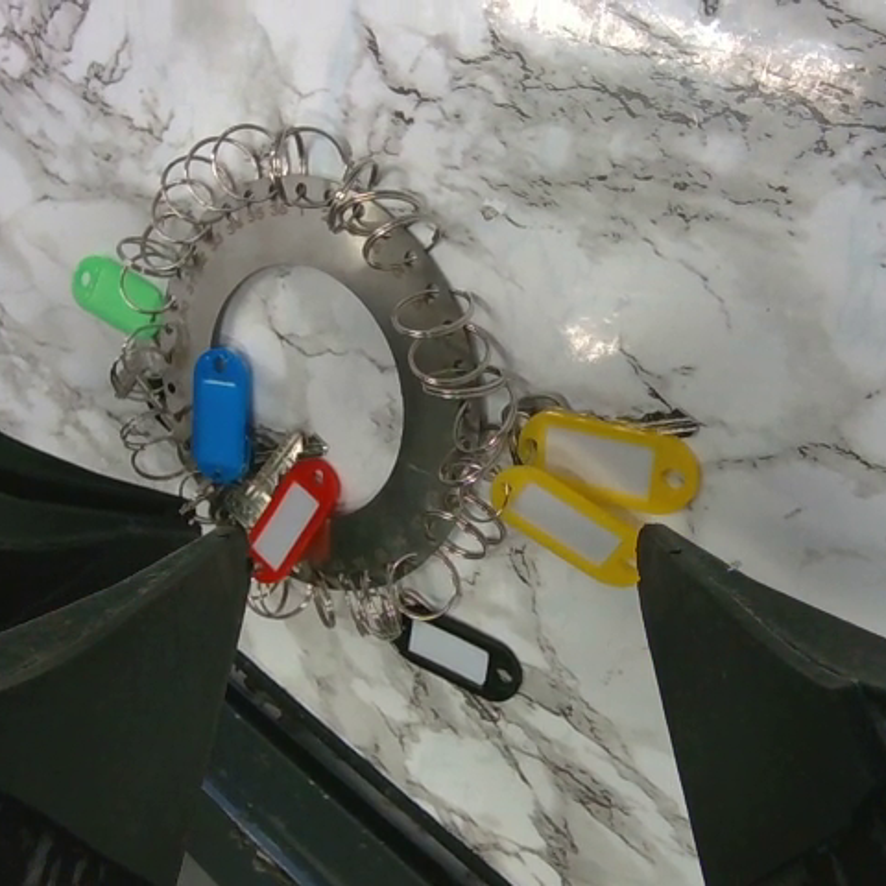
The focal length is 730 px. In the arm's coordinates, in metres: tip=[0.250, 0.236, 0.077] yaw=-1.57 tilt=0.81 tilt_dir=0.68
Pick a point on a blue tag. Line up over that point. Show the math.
Blue tag: pixel (224, 370)
Going straight down, the gripper lands at: (551, 476)
Error right in the picture ≈ -0.131 m
Error up in the picture ≈ 0.017 m
Picture right, in the arm's axes = (cos(yaw), sin(yaw)) = (cos(-1.57), sin(-1.57)) = (0.001, -1.000)
Picture up, in the arm's axes = (-sin(yaw), cos(yaw)) = (1.000, 0.001)
Move = error right × picture right + error up × picture up = -0.131 × (0.001, -1.000) + 0.017 × (1.000, 0.001) = (0.017, 0.131) m
Target = tip + move = (0.250, 0.236) + (0.017, 0.131) = (0.267, 0.367) m
Length of the move = √(0.017² + 0.131²) = 0.132 m
Lined up before the move (within 0.02 m)? 0.132 ≥ 0.02, so no
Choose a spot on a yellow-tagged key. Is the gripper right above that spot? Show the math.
Yellow-tagged key: pixel (550, 512)
Going straight down, the gripper lands at: (551, 476)
Error right in the picture ≈ -0.001 m
Error up in the picture ≈ -0.010 m
Picture right, in the arm's axes = (cos(yaw), sin(yaw)) = (cos(-1.57), sin(-1.57)) = (0.001, -1.000)
Picture up, in the arm's axes = (-sin(yaw), cos(yaw)) = (1.000, 0.001)
Move = error right × picture right + error up × picture up = -0.001 × (0.001, -1.000) + (-0.010) × (1.000, 0.001) = (-0.010, 0.001) m
Target = tip + move = (0.250, 0.236) + (-0.010, 0.001) = (0.240, 0.237) m
Length of the move = √((-0.010)² + 0.001²) = 0.010 m
Lined up (within 0.02 m)? 0.010 < 0.02, so yes
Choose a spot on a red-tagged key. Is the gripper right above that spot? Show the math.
Red-tagged key: pixel (301, 506)
Going straight down, the gripper lands at: (551, 476)
Error right in the picture ≈ -0.098 m
Error up in the picture ≈ -0.028 m
Picture right, in the arm's axes = (cos(yaw), sin(yaw)) = (cos(-1.57), sin(-1.57)) = (0.001, -1.000)
Picture up, in the arm's axes = (-sin(yaw), cos(yaw)) = (1.000, 0.001)
Move = error right × picture right + error up × picture up = -0.098 × (0.001, -1.000) + (-0.028) × (1.000, 0.001) = (-0.028, 0.098) m
Target = tip + move = (0.250, 0.236) + (-0.028, 0.098) = (0.222, 0.334) m
Length of the move = √((-0.028)² + 0.098²) = 0.102 m
Lined up (within 0.02 m)? 0.102 ≥ 0.02, so no
